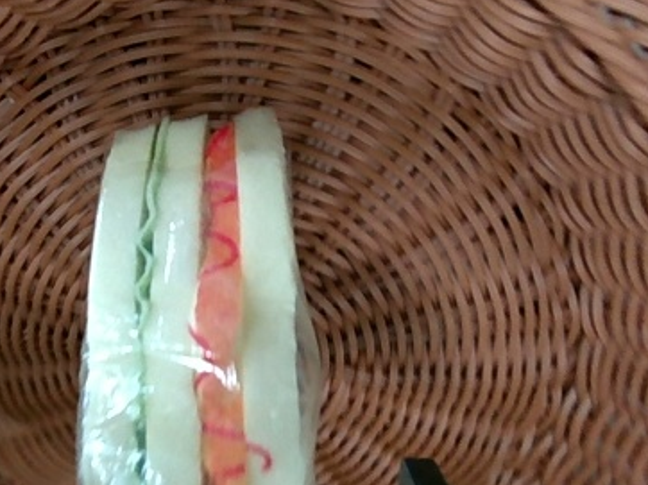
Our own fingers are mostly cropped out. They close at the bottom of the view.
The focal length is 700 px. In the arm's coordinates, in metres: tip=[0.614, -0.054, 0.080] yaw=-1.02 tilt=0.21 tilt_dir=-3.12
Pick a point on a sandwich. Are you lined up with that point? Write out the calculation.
Sandwich: pixel (199, 433)
Where the gripper would land: (200, 467)
Offset right in the picture ≈ 0.002 m
Offset up in the picture ≈ 0.015 m
Picture right, in the arm's axes = (cos(yaw), sin(yaw)) = (cos(-1.02), sin(-1.02)) = (0.523, -0.852)
Picture up, in the arm's axes = (-sin(yaw), cos(yaw)) = (0.852, 0.523)
Move = offset right × picture right + offset up × picture up = 0.002 × (0.523, -0.852) + 0.015 × (0.852, 0.523) = (0.014, 0.006) m
Goal = tip + move = (0.614, -0.054) + (0.014, 0.006) = (0.628, -0.048) m
Distance to move = √(0.014² + 0.006²) = 0.015 m
Lined up (within 0.02 m)? 0.015 < 0.02, so yes
